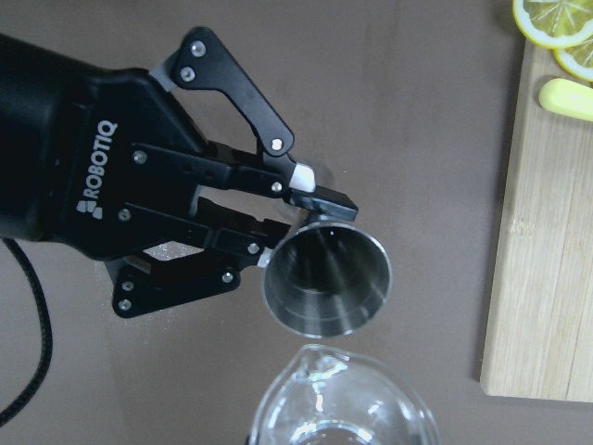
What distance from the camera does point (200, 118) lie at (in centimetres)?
34.0

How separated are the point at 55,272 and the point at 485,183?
37.2 centimetres

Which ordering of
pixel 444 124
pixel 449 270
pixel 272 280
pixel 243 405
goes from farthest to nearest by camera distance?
pixel 243 405 → pixel 449 270 → pixel 444 124 → pixel 272 280

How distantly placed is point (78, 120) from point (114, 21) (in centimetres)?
21.6

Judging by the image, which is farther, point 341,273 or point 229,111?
point 229,111

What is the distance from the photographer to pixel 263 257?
20.0 cm

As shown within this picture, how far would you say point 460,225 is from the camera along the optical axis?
0.341 m

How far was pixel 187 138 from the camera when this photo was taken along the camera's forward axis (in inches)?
6.72

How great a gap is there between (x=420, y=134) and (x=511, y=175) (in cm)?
7.4

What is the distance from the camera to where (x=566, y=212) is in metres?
0.316

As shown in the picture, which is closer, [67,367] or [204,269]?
[204,269]

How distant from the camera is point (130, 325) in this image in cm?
38.5

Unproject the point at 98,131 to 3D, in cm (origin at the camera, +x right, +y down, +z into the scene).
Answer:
(-7.6, -3.4, 16.3)

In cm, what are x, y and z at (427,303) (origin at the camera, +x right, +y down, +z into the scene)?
(10.8, 6.9, 35.8)

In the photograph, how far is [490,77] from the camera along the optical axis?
31.6 cm

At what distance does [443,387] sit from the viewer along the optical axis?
373mm

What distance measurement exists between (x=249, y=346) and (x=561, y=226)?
0.882 ft

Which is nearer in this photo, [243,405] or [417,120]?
[417,120]

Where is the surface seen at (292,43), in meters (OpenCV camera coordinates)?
(-0.004, -0.134, 0.322)

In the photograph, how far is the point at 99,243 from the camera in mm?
180

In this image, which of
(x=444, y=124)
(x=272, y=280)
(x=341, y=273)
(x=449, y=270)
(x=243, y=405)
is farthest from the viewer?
(x=243, y=405)

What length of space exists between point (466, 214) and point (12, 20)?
390 mm

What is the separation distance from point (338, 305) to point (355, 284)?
0.036 ft
